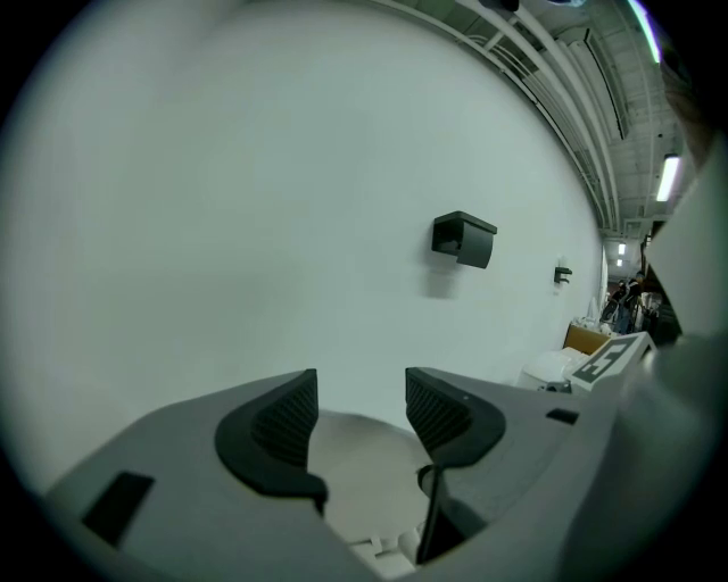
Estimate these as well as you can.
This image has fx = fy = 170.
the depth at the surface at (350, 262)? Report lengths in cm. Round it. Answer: 43 centimeters
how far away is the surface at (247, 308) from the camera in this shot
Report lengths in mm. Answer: 377 millimeters
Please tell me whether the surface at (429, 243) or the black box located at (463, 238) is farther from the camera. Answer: The surface at (429, 243)
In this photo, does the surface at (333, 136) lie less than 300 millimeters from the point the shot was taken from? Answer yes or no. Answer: No
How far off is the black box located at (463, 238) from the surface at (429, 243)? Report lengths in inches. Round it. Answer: 4 inches
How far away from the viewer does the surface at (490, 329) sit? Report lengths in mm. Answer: 604 millimeters
